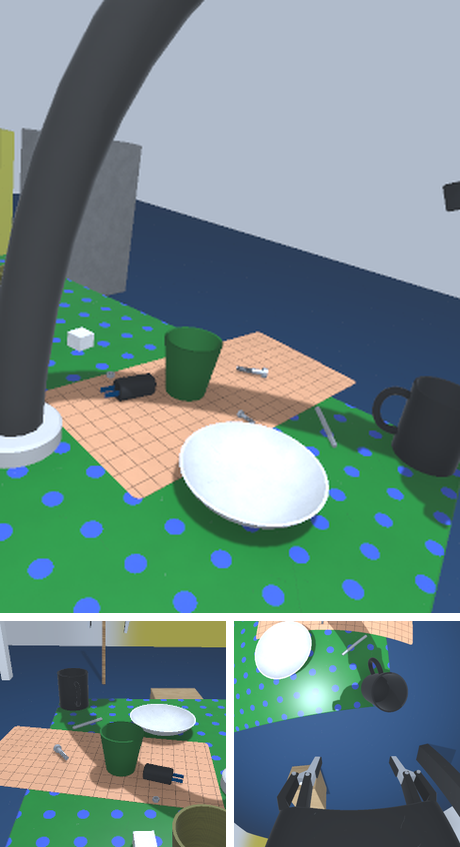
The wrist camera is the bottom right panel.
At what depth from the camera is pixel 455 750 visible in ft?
4.771

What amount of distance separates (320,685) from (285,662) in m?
0.109

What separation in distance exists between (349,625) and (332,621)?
0.139 ft

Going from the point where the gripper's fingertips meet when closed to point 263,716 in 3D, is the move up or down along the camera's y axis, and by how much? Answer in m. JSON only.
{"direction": "up", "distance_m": 0.082}

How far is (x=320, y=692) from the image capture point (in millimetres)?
282

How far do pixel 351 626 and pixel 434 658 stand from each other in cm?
121.5

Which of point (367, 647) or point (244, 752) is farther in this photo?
point (244, 752)

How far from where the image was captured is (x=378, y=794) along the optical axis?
1.599 m

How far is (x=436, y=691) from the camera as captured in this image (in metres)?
1.017

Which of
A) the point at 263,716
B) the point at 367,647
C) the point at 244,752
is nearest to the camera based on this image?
the point at 367,647

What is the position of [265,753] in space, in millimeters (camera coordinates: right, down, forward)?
(-902, 211, 1132)

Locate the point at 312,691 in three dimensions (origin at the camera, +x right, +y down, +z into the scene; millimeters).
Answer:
(-83, -104, 278)

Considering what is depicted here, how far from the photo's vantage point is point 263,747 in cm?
110.1

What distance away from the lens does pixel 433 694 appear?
1029mm

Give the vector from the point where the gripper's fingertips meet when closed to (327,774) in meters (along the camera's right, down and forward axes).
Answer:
(-0.238, 0.422, 1.169)

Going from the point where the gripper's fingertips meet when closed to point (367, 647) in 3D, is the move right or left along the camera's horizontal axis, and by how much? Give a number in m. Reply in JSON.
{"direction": "right", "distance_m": 0.038}

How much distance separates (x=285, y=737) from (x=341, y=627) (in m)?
1.083

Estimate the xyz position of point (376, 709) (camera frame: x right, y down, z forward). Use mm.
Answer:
(262, -220, 1054)

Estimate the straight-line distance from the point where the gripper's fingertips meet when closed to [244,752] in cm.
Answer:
157.1

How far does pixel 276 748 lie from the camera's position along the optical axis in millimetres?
1123

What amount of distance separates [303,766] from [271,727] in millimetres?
520

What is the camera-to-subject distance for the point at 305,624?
0.656 feet

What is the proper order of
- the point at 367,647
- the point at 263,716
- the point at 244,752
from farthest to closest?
the point at 244,752 > the point at 263,716 > the point at 367,647

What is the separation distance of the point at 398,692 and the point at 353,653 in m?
0.143

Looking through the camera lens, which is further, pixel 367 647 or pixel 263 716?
pixel 263 716

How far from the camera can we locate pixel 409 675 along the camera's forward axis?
0.935 meters
